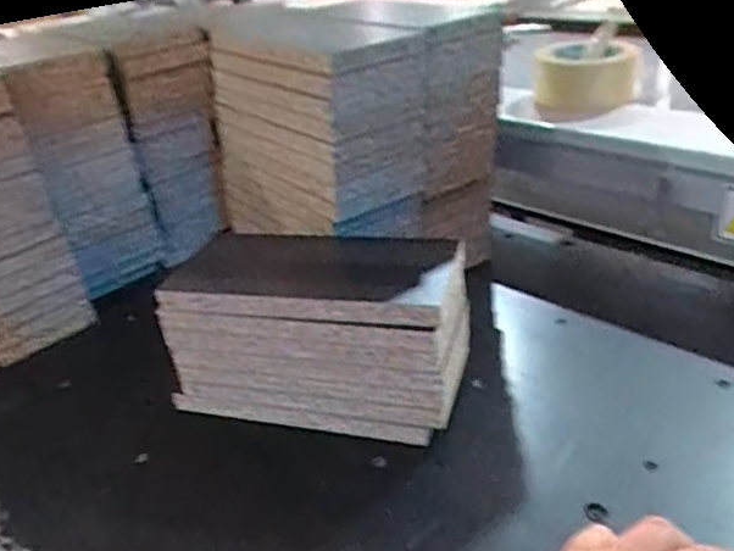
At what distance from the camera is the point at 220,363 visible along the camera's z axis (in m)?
0.488

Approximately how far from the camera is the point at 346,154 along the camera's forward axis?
514 mm

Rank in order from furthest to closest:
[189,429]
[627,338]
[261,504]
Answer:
[627,338]
[189,429]
[261,504]

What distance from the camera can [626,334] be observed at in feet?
1.825

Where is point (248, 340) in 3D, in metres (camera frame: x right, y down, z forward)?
(-0.080, 0.044, 0.468)

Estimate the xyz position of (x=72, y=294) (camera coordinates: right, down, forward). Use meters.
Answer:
(-0.271, 0.017, 0.639)

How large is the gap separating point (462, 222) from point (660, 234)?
0.583 ft

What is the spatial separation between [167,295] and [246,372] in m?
0.076

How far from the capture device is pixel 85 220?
66.8 cm

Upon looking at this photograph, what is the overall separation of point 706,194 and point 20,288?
59.5 centimetres

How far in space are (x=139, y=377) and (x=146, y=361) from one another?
0.060ft

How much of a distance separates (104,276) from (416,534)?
1.404 ft

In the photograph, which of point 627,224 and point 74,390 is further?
point 627,224

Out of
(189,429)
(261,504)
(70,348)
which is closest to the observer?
(261,504)

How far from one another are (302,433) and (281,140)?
0.217 metres

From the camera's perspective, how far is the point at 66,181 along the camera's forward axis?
2.110ft

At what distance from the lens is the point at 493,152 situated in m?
0.644

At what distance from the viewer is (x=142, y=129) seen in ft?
2.203

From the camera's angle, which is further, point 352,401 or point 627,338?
point 627,338

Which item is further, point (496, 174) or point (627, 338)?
point (496, 174)

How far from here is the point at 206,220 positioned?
2.473 ft

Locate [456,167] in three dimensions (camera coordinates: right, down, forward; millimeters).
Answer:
(79, -95, 612)

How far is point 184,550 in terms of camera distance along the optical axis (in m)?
0.411
